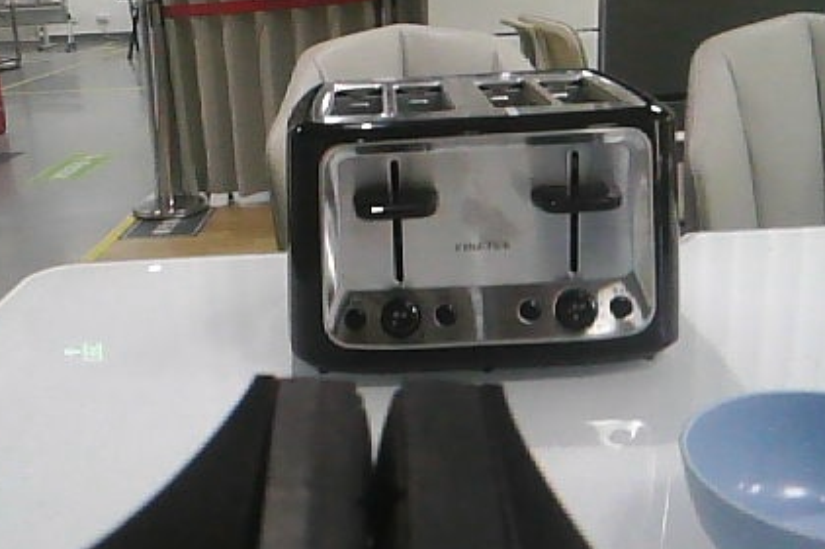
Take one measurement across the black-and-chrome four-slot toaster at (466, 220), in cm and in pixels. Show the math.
Physical size ≈ 25.0 cm
Edges: (291, 227), (676, 213)
Apparent size = √((676 − 291)² + (227 − 213)²) = 385 px
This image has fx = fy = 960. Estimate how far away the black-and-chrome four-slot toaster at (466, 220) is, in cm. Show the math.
Depth = focal length × physical size / apparent size = 960 × 25.0 / 385 = 62.3 cm
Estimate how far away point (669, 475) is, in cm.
52.0
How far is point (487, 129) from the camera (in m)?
0.602
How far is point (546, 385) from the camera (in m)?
0.631
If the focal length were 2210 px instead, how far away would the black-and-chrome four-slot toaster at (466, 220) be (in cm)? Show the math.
Depth = focal length × physical size / apparent size = 2210 × 25.0 / 385 = 143.5 cm
